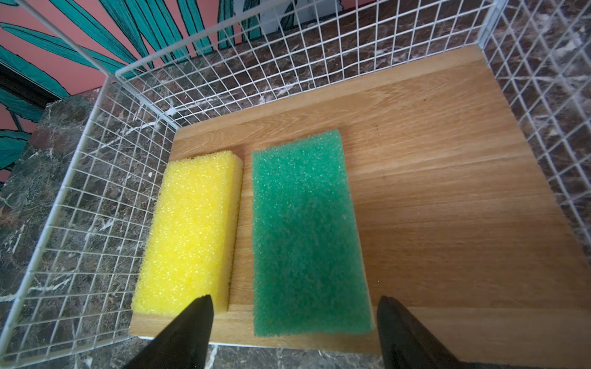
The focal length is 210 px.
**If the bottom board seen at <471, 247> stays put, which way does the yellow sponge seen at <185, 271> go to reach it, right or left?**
right

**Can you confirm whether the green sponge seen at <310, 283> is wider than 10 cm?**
no

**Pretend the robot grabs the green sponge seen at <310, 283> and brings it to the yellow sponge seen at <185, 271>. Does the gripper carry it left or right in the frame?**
left

